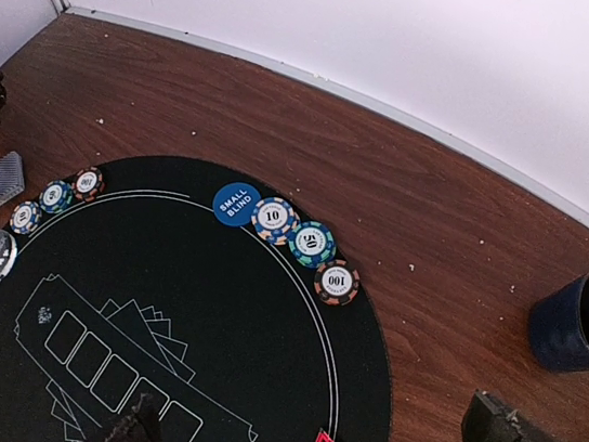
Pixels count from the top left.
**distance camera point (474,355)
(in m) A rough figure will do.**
0.30 m, roughly.

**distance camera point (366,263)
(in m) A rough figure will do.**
0.34 m, roughly.

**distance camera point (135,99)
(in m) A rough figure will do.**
0.44 m, roughly.

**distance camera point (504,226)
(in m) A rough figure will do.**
0.36 m, roughly.

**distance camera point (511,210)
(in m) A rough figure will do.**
0.37 m, roughly.

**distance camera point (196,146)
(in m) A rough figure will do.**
0.40 m, roughly.

